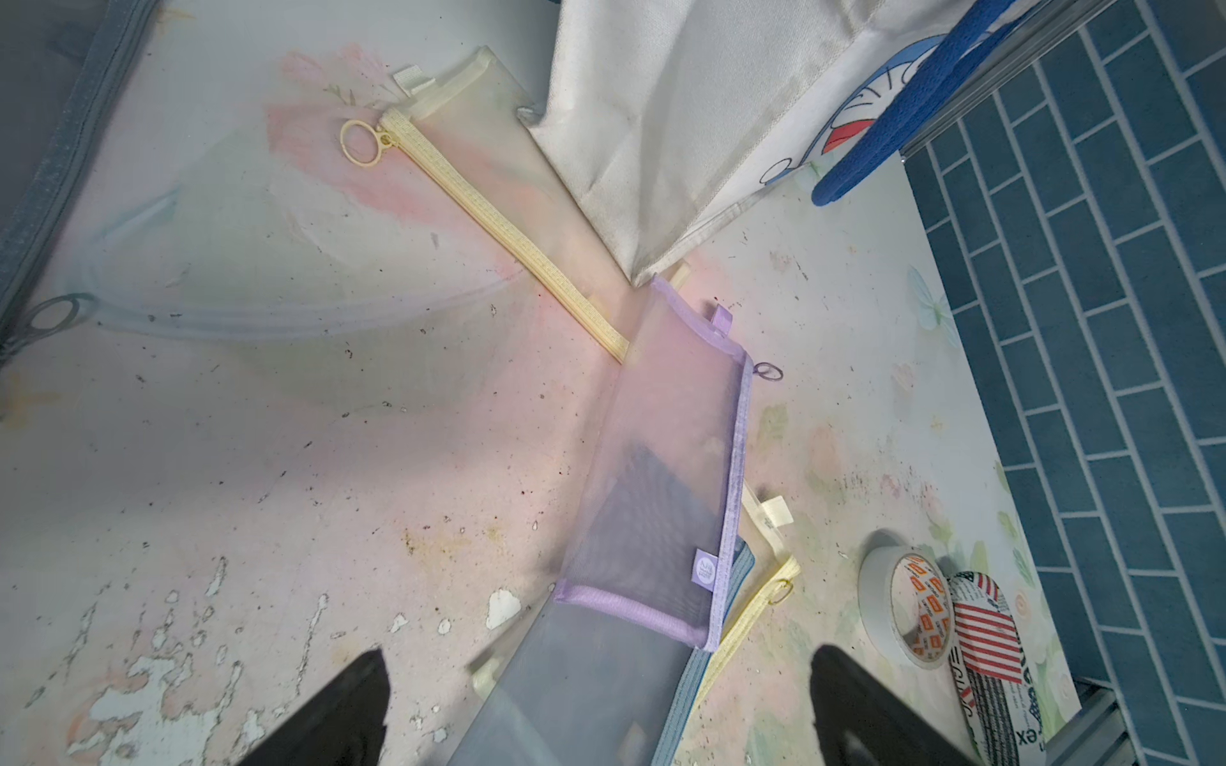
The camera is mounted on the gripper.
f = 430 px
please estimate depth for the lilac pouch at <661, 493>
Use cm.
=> 31.0
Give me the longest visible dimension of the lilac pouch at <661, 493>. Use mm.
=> 230
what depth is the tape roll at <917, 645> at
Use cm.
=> 38.6
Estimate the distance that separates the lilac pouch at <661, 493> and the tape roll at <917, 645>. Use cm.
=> 28.9
